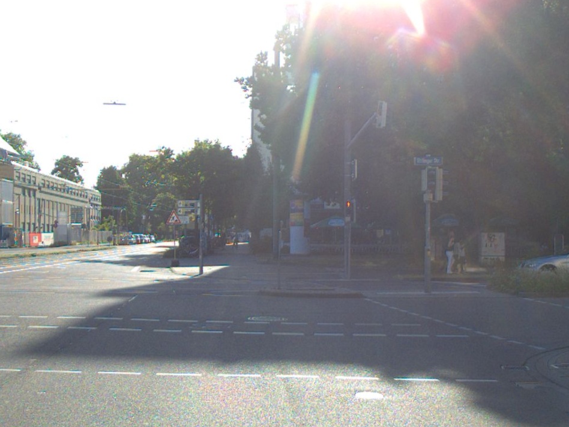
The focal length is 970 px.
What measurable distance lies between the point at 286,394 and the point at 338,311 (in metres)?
10.4

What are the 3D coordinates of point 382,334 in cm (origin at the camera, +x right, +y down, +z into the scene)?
(165, 194, 1631)

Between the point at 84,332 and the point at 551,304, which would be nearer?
the point at 84,332

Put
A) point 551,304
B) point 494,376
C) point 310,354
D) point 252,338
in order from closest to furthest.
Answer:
point 494,376
point 310,354
point 252,338
point 551,304

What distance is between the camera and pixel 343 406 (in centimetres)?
926

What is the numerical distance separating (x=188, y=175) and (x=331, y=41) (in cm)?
2674

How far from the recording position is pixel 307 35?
167ft

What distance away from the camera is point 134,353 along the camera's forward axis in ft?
43.0

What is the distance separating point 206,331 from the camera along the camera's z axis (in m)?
16.3

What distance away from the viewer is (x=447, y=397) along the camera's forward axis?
32.9 ft

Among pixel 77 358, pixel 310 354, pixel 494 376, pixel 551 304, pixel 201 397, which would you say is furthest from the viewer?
pixel 551 304

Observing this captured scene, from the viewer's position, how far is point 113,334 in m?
15.4

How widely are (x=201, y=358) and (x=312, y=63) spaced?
43350mm

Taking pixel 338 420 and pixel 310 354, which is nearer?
pixel 338 420

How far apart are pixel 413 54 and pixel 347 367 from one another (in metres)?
34.2

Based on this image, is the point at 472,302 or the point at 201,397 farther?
the point at 472,302

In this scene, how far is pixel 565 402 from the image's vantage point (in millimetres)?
9814

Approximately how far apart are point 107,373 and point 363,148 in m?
36.0

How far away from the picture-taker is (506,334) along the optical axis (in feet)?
54.2

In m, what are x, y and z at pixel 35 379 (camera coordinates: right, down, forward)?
(-2.72, 1.73, 10.50)

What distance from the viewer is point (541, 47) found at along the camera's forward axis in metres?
42.9

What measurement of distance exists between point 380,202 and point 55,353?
37006 millimetres

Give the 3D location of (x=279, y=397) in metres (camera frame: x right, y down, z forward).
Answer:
(-0.05, 1.77, 9.78)
